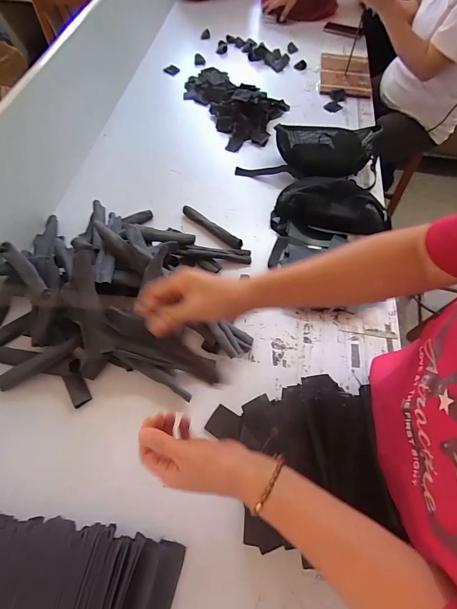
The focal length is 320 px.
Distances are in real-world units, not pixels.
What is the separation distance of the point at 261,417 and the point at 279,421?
1.44 inches

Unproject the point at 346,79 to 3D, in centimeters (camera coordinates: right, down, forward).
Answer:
(44.0, -84.0, 115.9)

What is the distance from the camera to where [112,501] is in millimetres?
525

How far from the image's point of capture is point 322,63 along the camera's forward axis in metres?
1.178

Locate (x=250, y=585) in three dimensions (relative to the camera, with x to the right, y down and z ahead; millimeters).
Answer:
(33, 421, 485)

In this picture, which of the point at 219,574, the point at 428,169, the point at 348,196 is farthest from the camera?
the point at 428,169

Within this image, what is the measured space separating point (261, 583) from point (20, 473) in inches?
16.97

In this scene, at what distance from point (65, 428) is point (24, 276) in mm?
303

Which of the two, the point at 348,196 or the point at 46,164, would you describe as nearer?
the point at 348,196

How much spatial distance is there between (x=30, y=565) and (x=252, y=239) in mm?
724

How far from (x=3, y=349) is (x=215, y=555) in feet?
1.751

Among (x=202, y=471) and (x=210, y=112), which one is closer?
(x=202, y=471)

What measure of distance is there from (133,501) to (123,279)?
38.4cm

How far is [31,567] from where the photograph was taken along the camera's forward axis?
44.7cm

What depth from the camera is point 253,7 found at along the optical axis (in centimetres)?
148.7

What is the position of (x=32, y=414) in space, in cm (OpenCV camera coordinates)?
(-36.7, 20.6, 59.2)

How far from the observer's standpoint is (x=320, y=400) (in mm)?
513

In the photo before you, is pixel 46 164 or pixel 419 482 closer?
pixel 419 482

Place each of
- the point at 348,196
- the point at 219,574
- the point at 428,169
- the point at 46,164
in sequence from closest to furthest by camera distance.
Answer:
1. the point at 219,574
2. the point at 348,196
3. the point at 46,164
4. the point at 428,169

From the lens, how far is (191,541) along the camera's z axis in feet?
1.651

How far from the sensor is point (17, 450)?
1.844ft

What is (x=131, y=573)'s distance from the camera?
46.2 cm

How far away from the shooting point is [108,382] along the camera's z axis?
0.608 m
